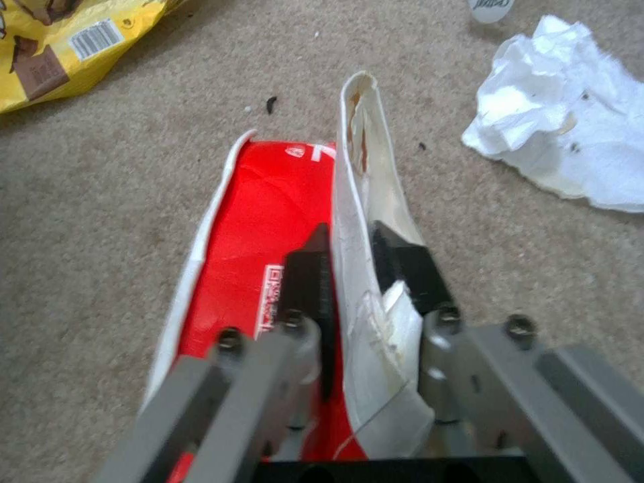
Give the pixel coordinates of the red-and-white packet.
(x=268, y=202)
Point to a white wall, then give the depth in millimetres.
White wall not found.
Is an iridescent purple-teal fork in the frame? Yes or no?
No.
